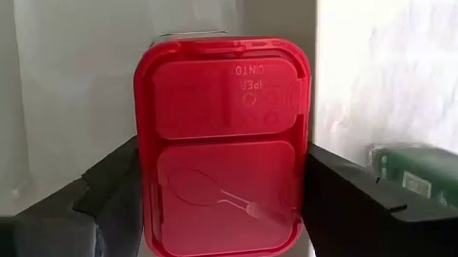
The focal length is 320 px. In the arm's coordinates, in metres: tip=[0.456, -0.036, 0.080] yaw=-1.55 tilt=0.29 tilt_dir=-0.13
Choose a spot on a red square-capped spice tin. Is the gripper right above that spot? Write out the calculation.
Red square-capped spice tin: at (221, 87)
Going straight down, the gripper lands at: (220, 150)
Gap right in the picture ~ -0.004 m
Gap up in the picture ~ 0.022 m
Picture right, in the arm's axes = (cos(yaw), sin(yaw)) = (cos(-1.55), sin(-1.55)) = (0.021, -1.000)
Picture up, in the arm's axes = (-sin(yaw), cos(yaw)) = (1.000, 0.021)
Move = gap right * picture right + gap up * picture up = -0.004 * (0.021, -1.000) + 0.022 * (1.000, 0.021) = (0.022, 0.004) m
New position = tip + move = (0.456, -0.036) + (0.022, 0.004) = (0.478, -0.032) m
Length of the move = sqrt(0.022**2 + 0.004**2) = 0.022 m
Lined up (within 0.02 m)? 0.022 >= 0.02, so no
